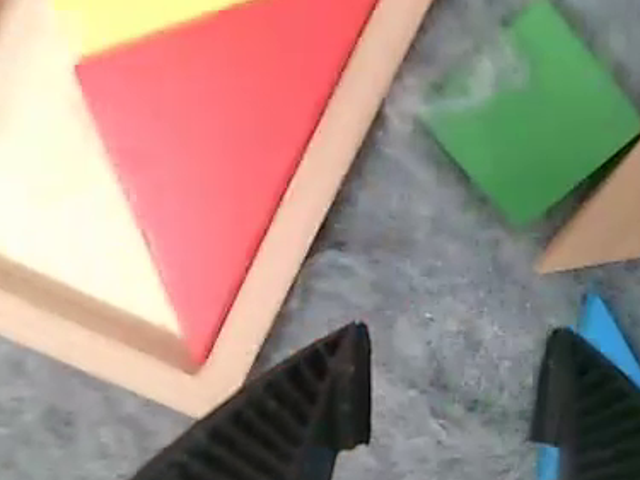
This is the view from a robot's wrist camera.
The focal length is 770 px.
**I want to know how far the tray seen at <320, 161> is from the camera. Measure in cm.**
16.2 centimeters

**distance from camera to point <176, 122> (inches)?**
6.4 inches

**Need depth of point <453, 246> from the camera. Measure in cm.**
17.5 centimeters

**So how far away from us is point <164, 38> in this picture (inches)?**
6.2 inches

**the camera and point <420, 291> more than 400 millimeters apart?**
no

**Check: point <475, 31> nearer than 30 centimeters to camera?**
yes

